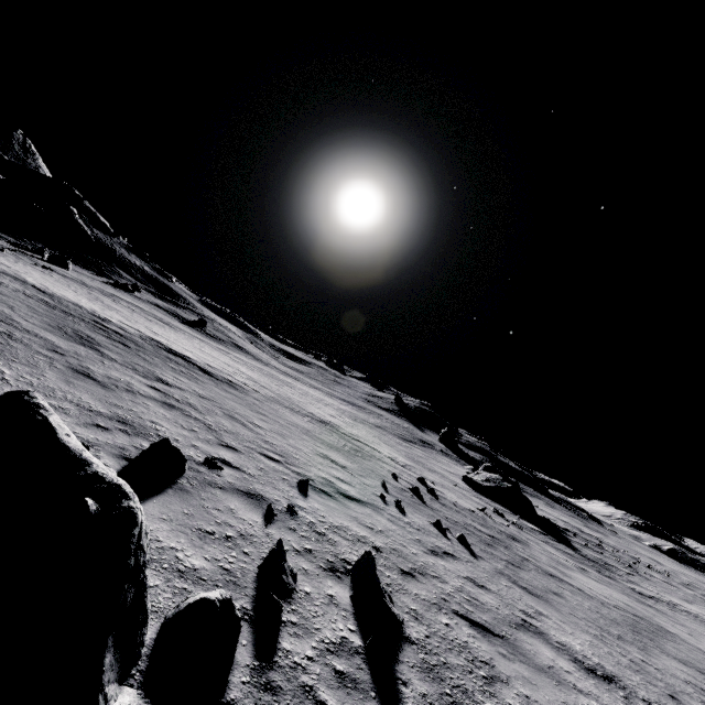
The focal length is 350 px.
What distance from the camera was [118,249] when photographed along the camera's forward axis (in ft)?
225

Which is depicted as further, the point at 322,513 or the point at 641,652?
the point at 641,652

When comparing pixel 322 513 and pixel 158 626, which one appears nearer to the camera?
pixel 158 626

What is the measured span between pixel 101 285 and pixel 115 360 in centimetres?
3293

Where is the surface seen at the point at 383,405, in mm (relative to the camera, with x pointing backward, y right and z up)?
(-78062, 6952, -11831)

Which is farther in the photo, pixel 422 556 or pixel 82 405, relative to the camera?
pixel 422 556

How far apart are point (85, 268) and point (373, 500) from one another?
5599cm

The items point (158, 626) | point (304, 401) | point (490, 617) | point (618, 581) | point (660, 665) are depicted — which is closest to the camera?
point (158, 626)

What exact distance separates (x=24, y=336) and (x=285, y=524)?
25.7 ft

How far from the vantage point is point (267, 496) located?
21.2ft

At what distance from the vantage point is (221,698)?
8.43ft

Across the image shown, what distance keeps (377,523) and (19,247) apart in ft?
161

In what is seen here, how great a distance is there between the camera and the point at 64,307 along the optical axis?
1454 centimetres

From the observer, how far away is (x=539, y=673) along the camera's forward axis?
5.18m

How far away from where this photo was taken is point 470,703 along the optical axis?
3840 millimetres

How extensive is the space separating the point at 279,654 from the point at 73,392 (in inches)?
238

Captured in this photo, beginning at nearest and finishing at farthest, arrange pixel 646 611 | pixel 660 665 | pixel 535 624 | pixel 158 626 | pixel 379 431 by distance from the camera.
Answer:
1. pixel 158 626
2. pixel 535 624
3. pixel 660 665
4. pixel 646 611
5. pixel 379 431

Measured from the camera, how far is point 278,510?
6125 millimetres

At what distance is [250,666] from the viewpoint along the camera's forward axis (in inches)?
116

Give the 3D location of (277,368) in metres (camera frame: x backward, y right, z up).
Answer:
(-55.44, -11.87, -2.51)

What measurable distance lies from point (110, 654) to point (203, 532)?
7.62 ft

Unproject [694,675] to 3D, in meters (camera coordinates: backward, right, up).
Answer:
(-8.70, 8.44, -7.98)

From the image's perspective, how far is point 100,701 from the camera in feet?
6.57
